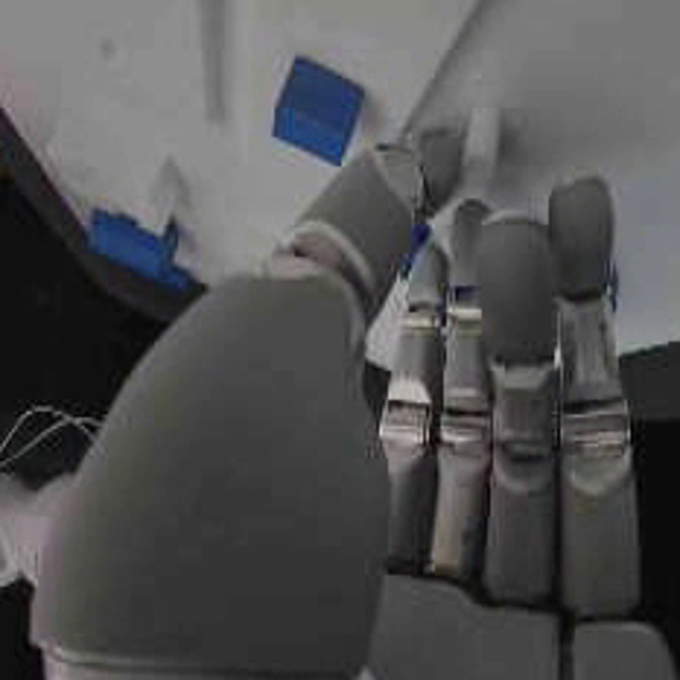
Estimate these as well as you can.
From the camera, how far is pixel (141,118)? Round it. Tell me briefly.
Relative to the camera, pixel (141,118) sits at a depth of 6 in.
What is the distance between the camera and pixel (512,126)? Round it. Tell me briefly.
Pixel (512,126) sits 4 in from the camera.
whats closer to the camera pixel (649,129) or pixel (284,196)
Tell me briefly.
Between pixel (649,129) and pixel (284,196), the lens is nearest to pixel (649,129).
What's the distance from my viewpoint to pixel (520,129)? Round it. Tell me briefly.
The z-distance from the camera to pixel (520,129) is 4 in.
